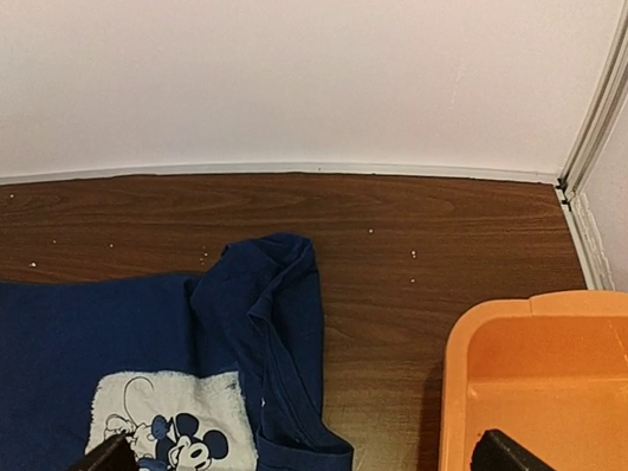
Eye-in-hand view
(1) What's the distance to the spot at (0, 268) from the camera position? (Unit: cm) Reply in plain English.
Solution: Along the camera's viewing axis, the spot at (0, 268) is 48.5 centimetres out.
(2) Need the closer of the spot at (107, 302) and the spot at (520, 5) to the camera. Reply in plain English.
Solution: The spot at (107, 302) and the spot at (520, 5) differ in depth, and the closer of them is the spot at (520, 5).
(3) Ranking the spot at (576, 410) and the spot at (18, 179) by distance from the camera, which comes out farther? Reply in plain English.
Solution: Seen from the camera, of the spot at (576, 410) and the spot at (18, 179) the further one is the spot at (18, 179).
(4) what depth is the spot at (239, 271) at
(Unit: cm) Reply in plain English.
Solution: In this image, the depth of the spot at (239, 271) is roughly 40.2 centimetres.
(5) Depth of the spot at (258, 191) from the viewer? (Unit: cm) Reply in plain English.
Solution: The spot at (258, 191) has a depth from the camera of 53.3 centimetres.
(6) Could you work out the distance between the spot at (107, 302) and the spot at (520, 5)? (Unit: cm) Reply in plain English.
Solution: Measured in 3D, the distance from the spot at (107, 302) to the spot at (520, 5) is 59.2 centimetres.
